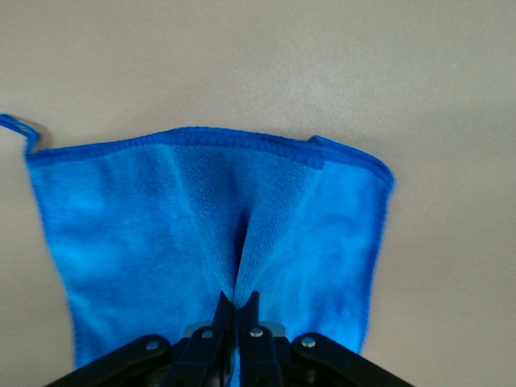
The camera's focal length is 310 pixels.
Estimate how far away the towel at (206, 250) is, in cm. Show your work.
Actual span ≈ 19.8 cm
Endpoints: (46, 240), (374, 261)
Span in the image = √((374 − 46)² + (261 − 240)²) = 329 px
Depth = focal length × actual span ÷ span in the image = 310 × 19.8 ÷ 329 = 18.7 cm
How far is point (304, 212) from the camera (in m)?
0.175
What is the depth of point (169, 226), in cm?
17.9
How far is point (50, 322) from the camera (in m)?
0.205
